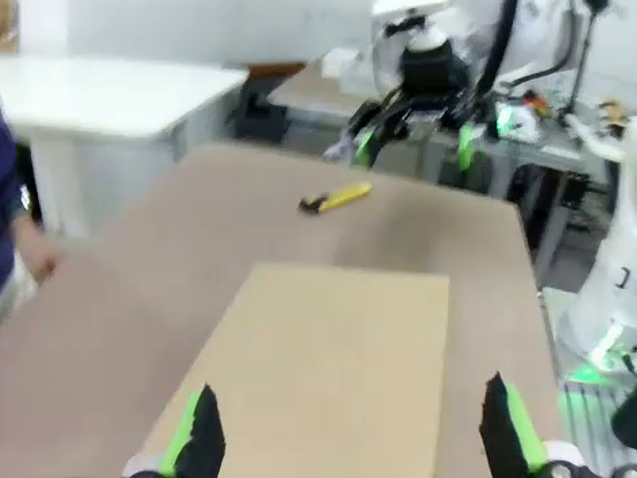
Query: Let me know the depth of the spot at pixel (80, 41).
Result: Approx. 159 cm.
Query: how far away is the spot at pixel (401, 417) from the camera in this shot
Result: Approx. 30 cm.
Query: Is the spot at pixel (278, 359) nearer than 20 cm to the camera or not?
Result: No.
